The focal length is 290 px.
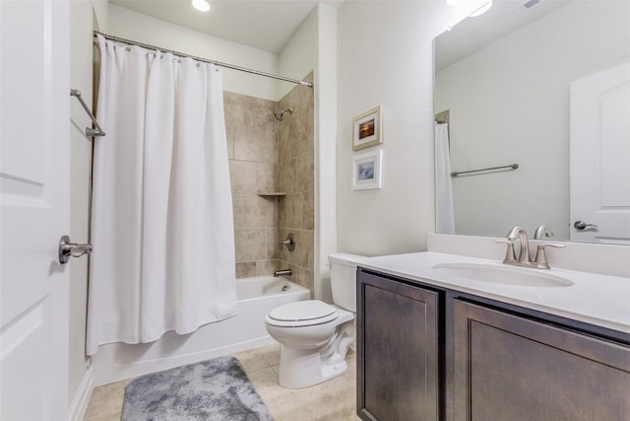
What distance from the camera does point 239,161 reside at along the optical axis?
9.06 ft

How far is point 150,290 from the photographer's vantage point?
1733 millimetres

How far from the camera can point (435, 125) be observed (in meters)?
1.55

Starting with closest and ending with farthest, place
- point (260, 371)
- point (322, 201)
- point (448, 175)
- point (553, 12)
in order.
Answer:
1. point (553, 12)
2. point (448, 175)
3. point (260, 371)
4. point (322, 201)

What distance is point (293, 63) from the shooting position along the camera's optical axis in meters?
2.67

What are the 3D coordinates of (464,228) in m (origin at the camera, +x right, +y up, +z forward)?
(0.74, -0.09, 1.42)

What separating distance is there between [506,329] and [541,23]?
3.98 ft

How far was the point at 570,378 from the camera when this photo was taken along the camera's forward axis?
630mm

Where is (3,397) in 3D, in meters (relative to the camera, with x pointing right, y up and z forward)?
(-0.45, -0.27, 0.41)

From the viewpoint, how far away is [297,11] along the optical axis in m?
2.32

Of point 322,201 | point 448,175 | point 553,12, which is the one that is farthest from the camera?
point 322,201

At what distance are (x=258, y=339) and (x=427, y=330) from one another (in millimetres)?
1586

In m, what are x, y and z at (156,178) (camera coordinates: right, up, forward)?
(-1.00, 0.20, 1.79)

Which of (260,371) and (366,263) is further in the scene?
(260,371)

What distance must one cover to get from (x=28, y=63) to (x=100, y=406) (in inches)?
68.0

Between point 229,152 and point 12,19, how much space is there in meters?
2.29

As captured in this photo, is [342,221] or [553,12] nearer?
[553,12]

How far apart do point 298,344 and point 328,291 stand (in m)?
0.72

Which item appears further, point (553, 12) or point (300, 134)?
point (300, 134)

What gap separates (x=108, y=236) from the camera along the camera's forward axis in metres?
1.71

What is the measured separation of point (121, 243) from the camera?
1.74 meters

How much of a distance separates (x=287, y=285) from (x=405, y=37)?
2.07 m

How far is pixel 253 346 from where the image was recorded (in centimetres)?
214
